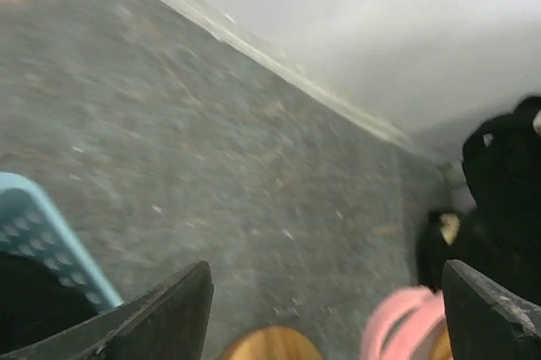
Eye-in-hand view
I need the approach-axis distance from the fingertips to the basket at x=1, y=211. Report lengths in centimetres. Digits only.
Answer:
9.0
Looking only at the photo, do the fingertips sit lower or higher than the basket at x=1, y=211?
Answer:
lower
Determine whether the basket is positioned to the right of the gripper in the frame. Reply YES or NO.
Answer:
NO
